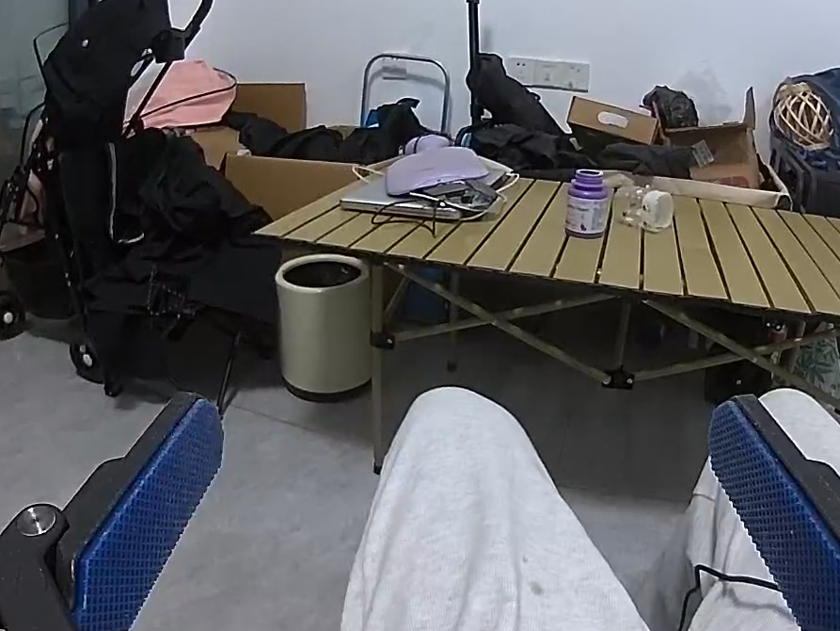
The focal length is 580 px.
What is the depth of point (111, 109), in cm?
103.5
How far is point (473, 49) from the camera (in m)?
1.545
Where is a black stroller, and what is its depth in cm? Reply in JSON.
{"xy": [146, 248], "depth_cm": 115.5}
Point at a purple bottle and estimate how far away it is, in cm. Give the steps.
Location: (590, 197)
Edge pixels: (586, 236), (590, 169)
Apparent size = √((590 - 586)² + (236 - 169)²) = 67 px
Real size ≈ 10.4 cm
Distance = focal length × real size / apparent size = 580 × 10.4 / 67 = 90.0 cm
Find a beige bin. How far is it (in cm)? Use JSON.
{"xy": [324, 290], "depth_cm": 117.5}
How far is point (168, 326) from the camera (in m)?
1.106
